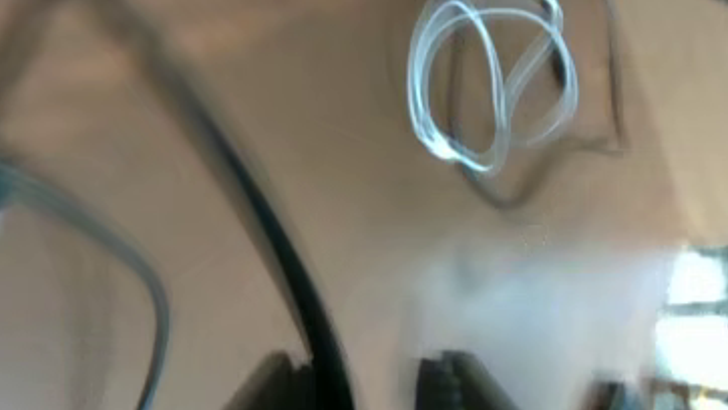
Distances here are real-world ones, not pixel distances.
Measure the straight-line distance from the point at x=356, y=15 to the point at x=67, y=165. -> 209 mm
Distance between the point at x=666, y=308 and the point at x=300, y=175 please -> My estimate is 569 mm.
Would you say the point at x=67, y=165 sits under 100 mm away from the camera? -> nope
